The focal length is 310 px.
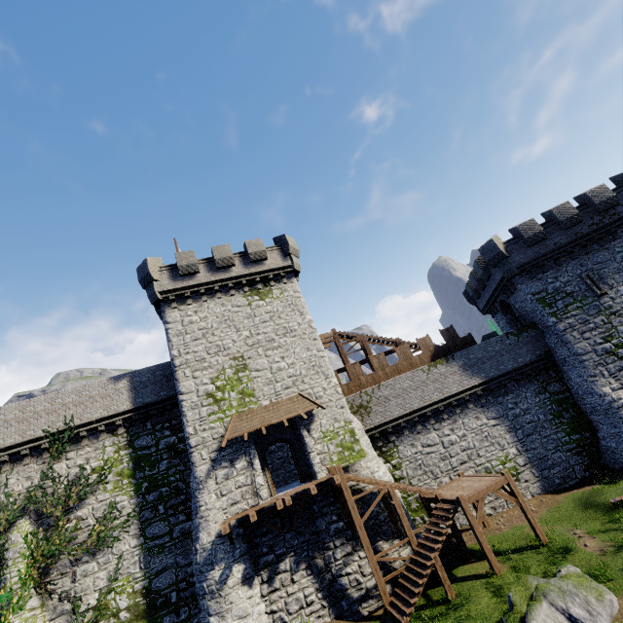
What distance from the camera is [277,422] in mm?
19750

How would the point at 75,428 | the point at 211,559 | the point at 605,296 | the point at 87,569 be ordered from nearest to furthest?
the point at 211,559
the point at 87,569
the point at 75,428
the point at 605,296

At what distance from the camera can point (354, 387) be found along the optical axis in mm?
23453

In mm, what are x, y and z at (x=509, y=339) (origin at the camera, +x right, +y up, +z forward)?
(14875, -2083, 23391)

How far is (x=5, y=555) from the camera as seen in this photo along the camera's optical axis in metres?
16.1

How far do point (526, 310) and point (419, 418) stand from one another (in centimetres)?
1201

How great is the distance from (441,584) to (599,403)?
14.9 meters

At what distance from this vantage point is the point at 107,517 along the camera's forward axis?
17.6 m

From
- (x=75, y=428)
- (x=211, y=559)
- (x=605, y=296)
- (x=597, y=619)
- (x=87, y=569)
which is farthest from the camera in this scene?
(x=605, y=296)

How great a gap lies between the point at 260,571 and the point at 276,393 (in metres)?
8.94

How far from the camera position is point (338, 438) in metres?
19.2

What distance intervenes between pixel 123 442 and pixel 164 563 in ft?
23.8

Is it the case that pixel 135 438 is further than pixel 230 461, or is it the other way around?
pixel 135 438

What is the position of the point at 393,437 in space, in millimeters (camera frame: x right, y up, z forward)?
(5719, -8764, 21656)

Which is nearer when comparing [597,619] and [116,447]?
[597,619]

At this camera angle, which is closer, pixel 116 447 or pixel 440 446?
pixel 116 447

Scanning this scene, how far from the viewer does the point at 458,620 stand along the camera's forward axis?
40.6 ft

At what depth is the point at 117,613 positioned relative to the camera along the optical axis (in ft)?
52.9

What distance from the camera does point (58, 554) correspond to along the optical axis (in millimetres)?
16578

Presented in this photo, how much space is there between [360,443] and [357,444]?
217mm

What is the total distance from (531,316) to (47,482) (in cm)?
3413

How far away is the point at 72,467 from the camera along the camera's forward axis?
1869cm

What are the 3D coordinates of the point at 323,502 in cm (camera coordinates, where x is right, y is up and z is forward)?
(68, -1071, 1744)
